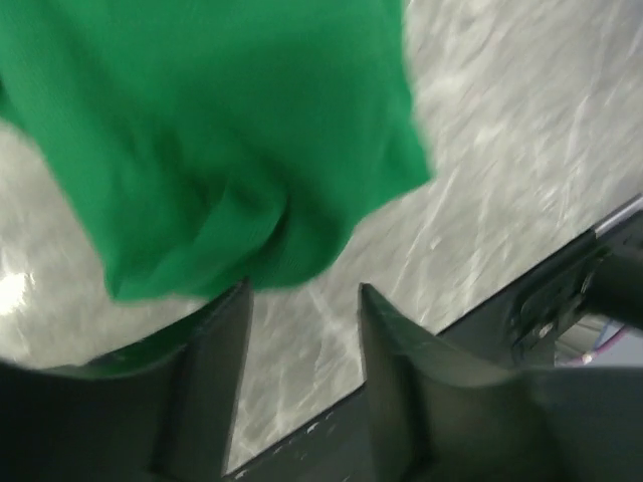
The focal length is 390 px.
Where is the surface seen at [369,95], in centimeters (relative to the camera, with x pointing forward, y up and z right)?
(17.2, 6.5, 2.2)

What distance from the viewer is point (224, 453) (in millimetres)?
113

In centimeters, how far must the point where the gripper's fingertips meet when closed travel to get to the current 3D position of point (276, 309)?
8.2

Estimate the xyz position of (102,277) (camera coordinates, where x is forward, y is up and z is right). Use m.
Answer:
(0.178, -0.016, -0.099)

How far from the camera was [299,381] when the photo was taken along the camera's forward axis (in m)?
0.249

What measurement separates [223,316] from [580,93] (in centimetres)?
32.8

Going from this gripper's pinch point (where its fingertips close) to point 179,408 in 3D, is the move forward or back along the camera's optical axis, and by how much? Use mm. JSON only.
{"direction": "back", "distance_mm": 73}

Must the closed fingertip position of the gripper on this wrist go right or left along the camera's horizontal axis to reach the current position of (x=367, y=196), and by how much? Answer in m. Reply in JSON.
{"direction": "right", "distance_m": 0.029}

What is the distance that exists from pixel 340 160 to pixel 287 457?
0.661 feet

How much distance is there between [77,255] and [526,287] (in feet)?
1.084

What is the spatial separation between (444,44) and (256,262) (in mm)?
169

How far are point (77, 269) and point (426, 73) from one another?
0.691 feet

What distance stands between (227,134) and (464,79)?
162 mm

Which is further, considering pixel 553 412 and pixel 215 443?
pixel 215 443

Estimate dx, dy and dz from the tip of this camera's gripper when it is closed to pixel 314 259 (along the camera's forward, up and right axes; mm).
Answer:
(43, 10, 3)

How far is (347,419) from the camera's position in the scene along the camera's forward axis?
277mm

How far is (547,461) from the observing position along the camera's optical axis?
32 millimetres

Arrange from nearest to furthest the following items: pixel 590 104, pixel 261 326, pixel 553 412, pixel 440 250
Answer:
pixel 553 412 → pixel 261 326 → pixel 440 250 → pixel 590 104

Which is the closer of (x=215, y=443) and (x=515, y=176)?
(x=215, y=443)

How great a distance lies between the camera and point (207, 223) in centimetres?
17.5

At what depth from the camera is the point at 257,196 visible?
177 millimetres

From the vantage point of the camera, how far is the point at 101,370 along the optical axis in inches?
2.61

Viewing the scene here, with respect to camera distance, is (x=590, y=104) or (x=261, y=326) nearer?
(x=261, y=326)

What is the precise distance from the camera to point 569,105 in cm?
29.9

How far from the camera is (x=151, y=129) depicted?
0.523 ft

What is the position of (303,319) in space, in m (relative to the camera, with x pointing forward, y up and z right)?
(0.238, -0.046, -0.010)

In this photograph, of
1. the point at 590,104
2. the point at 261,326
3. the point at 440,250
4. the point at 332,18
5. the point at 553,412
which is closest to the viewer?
the point at 553,412
